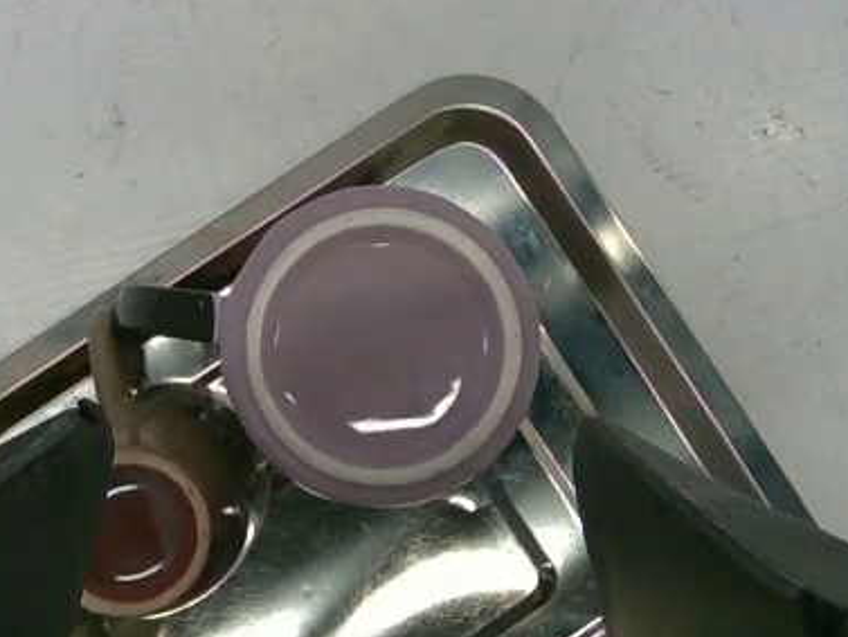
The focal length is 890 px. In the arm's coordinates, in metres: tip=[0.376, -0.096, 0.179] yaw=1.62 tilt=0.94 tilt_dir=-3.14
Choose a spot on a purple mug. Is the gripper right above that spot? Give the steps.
Purple mug: at (390, 343)
Spot straight below the gripper: (331, 414)
Error right in the image ≈ 0.015 m
Error up in the image ≈ 0.017 m
Image right, in the arm's axes = (cos(yaw), sin(yaw)) = (cos(1.62), sin(1.62)) = (-0.049, 0.999)
Image up, in the arm's axes = (-sin(yaw), cos(yaw)) = (-0.999, -0.049)
Move = error right × image right + error up × image up = 0.015 × (-0.049, 0.999) + 0.017 × (-0.999, -0.049) = (-0.018, 0.014) m
New position = tip + move = (0.376, -0.096) + (-0.018, 0.014) = (0.358, -0.082) m
Length of the move = √((-0.018)² + 0.014²) = 0.023 m
Lined up (within 0.02 m)? 0.023 ≥ 0.02, so no
